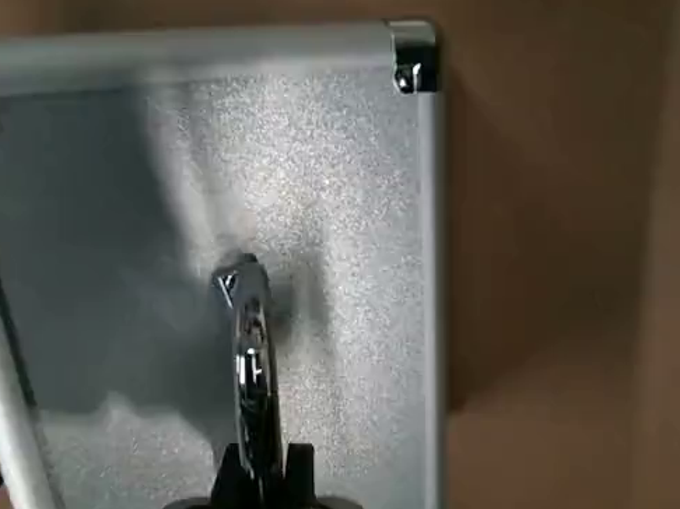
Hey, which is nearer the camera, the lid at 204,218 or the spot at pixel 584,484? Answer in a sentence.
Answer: That's the lid at 204,218.
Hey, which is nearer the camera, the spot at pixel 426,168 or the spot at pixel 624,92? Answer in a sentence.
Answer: That's the spot at pixel 426,168.
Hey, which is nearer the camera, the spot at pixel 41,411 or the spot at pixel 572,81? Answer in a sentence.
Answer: That's the spot at pixel 41,411.
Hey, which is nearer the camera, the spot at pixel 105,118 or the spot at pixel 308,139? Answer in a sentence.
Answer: That's the spot at pixel 105,118.
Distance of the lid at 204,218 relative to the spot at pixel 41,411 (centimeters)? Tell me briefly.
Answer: 8.3 cm
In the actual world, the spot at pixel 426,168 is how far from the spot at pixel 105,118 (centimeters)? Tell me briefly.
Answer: Close to 10.8 cm.
